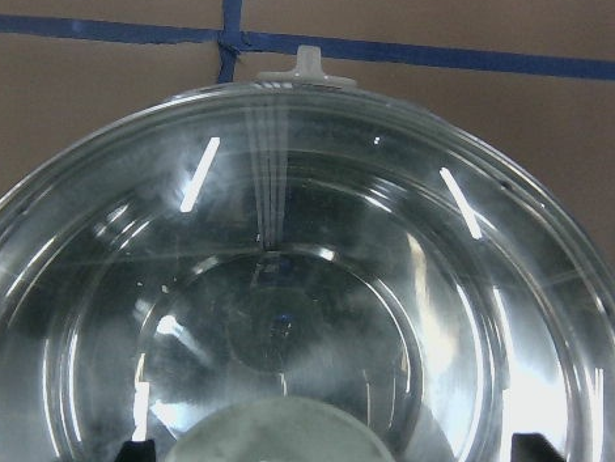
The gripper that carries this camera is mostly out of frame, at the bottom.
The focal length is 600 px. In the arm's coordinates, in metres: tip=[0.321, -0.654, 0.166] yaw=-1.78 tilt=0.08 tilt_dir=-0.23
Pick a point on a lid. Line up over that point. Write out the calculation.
Lid: pixel (271, 238)
Where the gripper would land: (330, 454)
Gap right in the image ≈ -0.017 m
Gap up in the image ≈ 0.054 m
Image right, in the arm's axes = (cos(yaw), sin(yaw)) = (cos(-1.78), sin(-1.78)) = (-0.208, -0.978)
Image up, in the arm's axes = (-sin(yaw), cos(yaw)) = (0.978, -0.208)
Move = gap right * image right + gap up * image up = -0.017 * (-0.208, -0.978) + 0.054 * (0.978, -0.208) = (0.056, 0.005) m
New position = tip + move = (0.321, -0.654) + (0.056, 0.005) = (0.377, -0.649) m
Length of the move = sqrt(0.056^2 + 0.005^2) = 0.056 m
Lined up to begin with (within 0.02 m)? 0.056 >= 0.02, so no
